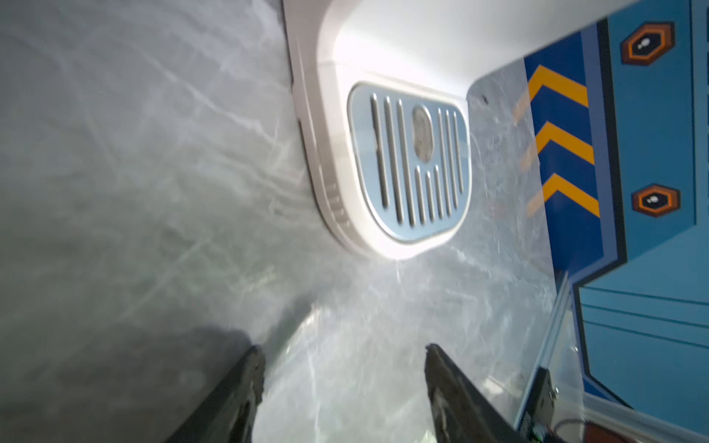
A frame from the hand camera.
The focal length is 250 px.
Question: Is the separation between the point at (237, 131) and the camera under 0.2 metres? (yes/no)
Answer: yes

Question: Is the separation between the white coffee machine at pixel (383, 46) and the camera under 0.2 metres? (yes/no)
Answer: yes

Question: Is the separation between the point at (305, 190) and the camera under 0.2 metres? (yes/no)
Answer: yes

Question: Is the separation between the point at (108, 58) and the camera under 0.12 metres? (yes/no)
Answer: yes

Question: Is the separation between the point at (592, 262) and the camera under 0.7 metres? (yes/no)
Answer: yes

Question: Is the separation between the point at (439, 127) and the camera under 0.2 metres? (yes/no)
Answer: yes

